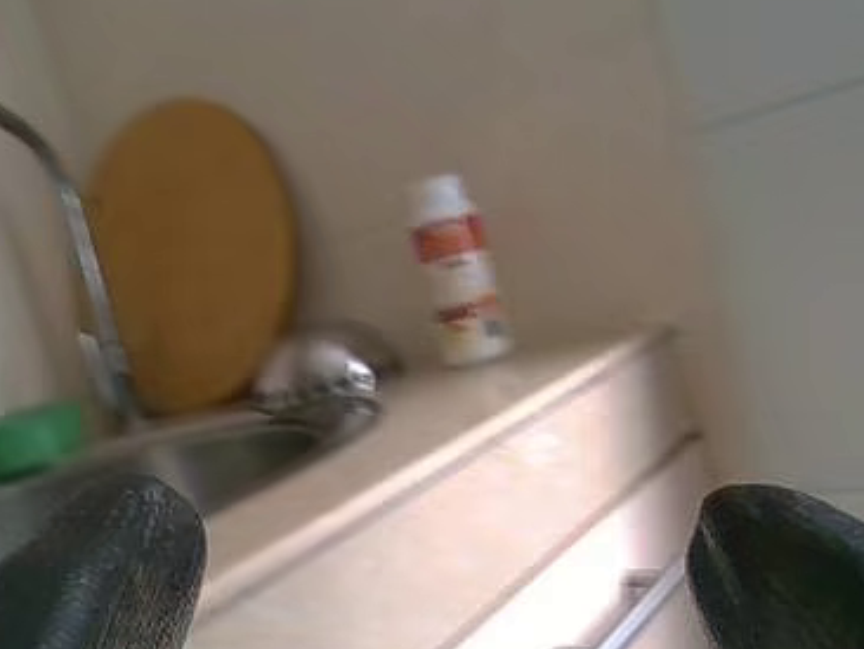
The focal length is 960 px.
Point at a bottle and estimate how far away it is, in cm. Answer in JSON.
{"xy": [454, 256], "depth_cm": 69.2}
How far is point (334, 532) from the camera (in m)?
0.389
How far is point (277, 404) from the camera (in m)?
0.765
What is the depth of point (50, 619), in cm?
6.9
